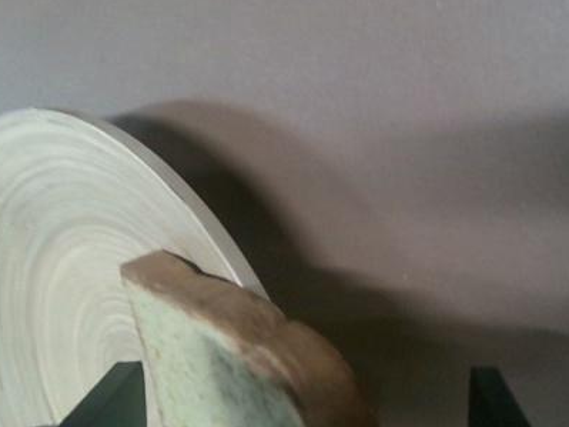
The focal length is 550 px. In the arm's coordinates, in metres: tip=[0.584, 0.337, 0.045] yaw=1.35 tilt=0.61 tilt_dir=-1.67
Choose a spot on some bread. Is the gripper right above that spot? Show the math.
Bread: at (261, 407)
Spot straight below the gripper: (312, 380)
Gap right in the picture ≈ -0.007 m
Gap up in the picture ≈ -0.003 m
Picture right, in the arm's axes = (cos(yaw), sin(yaw)) = (cos(1.35), sin(1.35)) = (0.219, 0.976)
Picture up, in the arm's axes = (-sin(yaw), cos(yaw)) = (-0.976, 0.219)
Move = gap right × picture right + gap up × picture up = -0.007 × (0.219, 0.976) + (-0.003) × (-0.976, 0.219) = (0.001, -0.007) m
Target = tip + move = (0.584, 0.337) + (0.001, -0.007) = (0.585, 0.330) m
Length of the move = √(0.001² + (-0.007)²) = 0.007 m
Lined up (within 0.02 m)? 0.007 < 0.02, so yes
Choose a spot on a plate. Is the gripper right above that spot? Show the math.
Plate: at (30, 249)
Spot straight below the gripper: (312, 380)
Gap right in the picture ≈ -0.224 m
Gap up in the picture ≈ -0.006 m (measured in the arm's xy plane; from this camera angle, the point appears above the landing spot)
Picture right, in the arm's axes = (cos(yaw), sin(yaw)) = (cos(1.35), sin(1.35)) = (0.219, 0.976)
Picture up, in the arm's axes = (-sin(yaw), cos(yaw)) = (-0.976, 0.219)
Move = gap right × picture right + gap up × picture up = -0.224 × (0.219, 0.976) + (-0.006) × (-0.976, 0.219) = (-0.043, -0.220) m
Target = tip + move = (0.584, 0.337) + (-0.043, -0.220) = (0.541, 0.117) m
Length of the move = √((-0.043)² + (-0.220)²) = 0.224 m
Lined up (within 0.02 m)? 0.224 ≥ 0.02, so no
